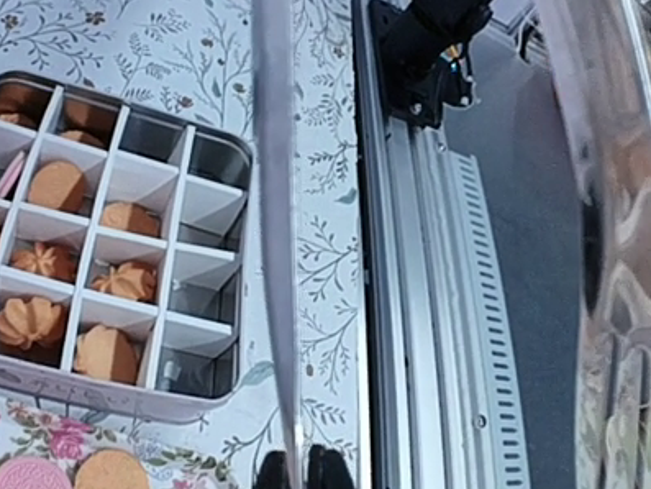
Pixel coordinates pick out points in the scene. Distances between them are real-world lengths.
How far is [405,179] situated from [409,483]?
0.269 m

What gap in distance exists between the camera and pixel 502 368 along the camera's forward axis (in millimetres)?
452

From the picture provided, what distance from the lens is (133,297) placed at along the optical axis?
11.62 inches

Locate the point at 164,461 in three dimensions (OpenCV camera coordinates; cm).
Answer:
(-8.8, 12.3, 28.9)

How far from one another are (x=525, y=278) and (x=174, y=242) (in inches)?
14.06

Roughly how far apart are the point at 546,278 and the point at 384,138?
8.60 inches

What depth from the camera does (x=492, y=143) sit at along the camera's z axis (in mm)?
615

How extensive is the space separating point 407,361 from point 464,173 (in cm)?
23.2

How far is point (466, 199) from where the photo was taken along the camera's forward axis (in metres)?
0.538

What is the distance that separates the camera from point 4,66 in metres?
0.359

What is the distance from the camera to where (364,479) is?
352 millimetres

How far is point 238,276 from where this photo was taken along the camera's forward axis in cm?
32.1

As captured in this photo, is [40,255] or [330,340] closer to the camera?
[40,255]

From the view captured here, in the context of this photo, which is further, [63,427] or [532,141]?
[532,141]

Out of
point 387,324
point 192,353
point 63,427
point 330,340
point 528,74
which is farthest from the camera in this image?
point 528,74

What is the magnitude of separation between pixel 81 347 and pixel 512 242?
0.418m

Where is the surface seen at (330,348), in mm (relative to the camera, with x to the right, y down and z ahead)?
(4, 73, 386)

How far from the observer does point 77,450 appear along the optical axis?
27.1cm

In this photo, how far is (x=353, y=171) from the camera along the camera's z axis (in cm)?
48.2

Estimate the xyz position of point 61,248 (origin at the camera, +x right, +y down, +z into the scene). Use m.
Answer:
(-0.152, 0.005, 0.299)

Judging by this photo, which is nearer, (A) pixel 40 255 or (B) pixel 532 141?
(A) pixel 40 255

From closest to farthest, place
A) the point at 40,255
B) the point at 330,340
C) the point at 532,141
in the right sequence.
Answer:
the point at 40,255 < the point at 330,340 < the point at 532,141

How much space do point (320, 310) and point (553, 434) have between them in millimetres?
240
